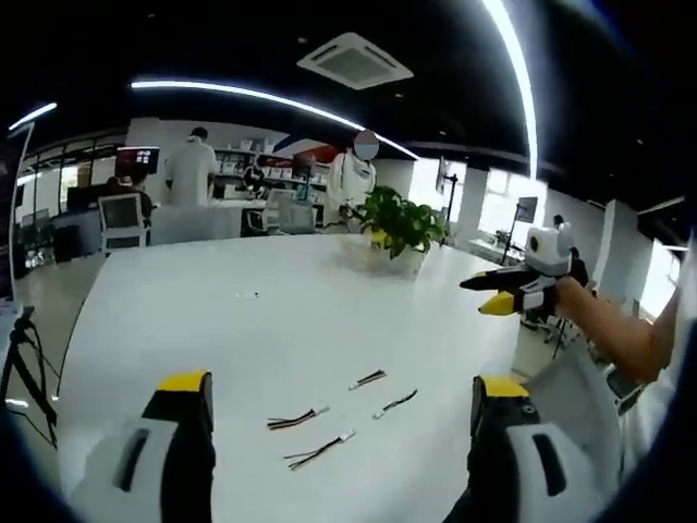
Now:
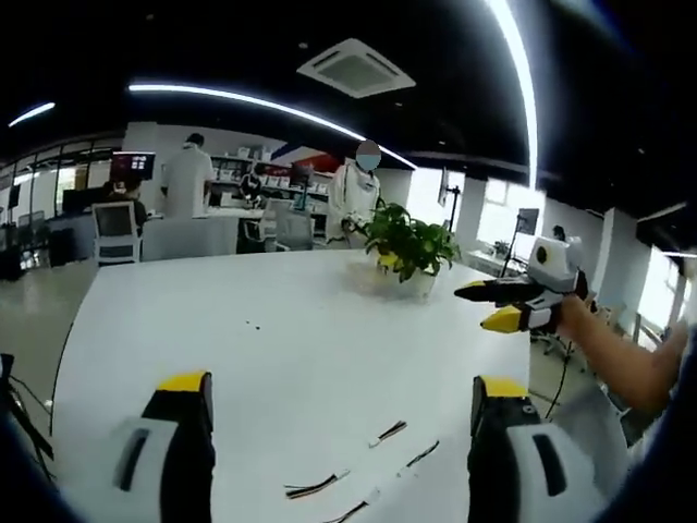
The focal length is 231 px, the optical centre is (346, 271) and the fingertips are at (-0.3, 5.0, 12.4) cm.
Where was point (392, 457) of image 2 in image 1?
[369, 400]
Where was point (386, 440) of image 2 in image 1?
[364, 385]
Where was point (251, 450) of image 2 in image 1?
[240, 389]
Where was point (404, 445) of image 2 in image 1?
[382, 391]
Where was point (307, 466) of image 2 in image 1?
[289, 402]
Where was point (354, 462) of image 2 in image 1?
[333, 400]
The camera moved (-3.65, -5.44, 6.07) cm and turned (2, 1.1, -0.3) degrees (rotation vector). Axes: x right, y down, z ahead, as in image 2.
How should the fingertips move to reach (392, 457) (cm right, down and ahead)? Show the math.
Same point in image 1: (369, 400)
Lens distortion: too large to triangulate
Depth by eye ~ 23.8 cm
Right of the camera ~ 6.5 cm
Down from the camera ~ 25.8 cm
Offset = (right, down, depth) - fingertips = (6.5, 25.8, 23.8) - (-0.3, 5.0, 12.4) = (6.8, 20.8, 11.4) cm
Between the fingers? no
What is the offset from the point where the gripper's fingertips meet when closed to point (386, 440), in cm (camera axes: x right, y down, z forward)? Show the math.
Same point in image 1: (364, 385)
Lens distortion: too large to triangulate
Depth by eye ~ 26.8 cm
Right of the camera ~ 5.9 cm
Down from the camera ~ 24.9 cm
Offset = (right, down, depth) - fingertips = (5.9, 24.9, 26.8) - (-0.3, 5.0, 12.4) = (6.2, 19.9, 14.4) cm
Between the fingers? no
